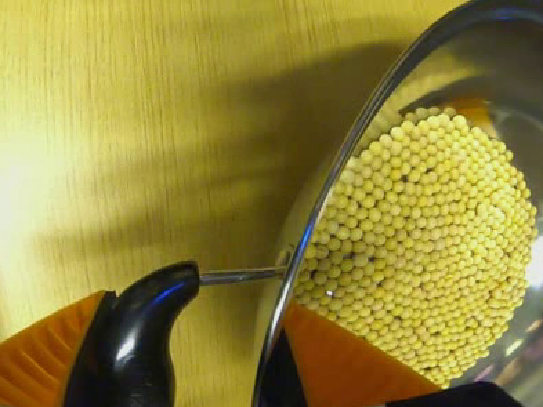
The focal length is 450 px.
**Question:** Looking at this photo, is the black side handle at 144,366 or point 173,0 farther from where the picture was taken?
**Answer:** Point 173,0

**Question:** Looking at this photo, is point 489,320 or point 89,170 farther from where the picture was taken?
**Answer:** Point 489,320

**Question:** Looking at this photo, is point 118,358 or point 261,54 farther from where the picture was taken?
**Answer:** Point 261,54

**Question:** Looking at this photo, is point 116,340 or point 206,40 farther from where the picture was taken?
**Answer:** Point 206,40

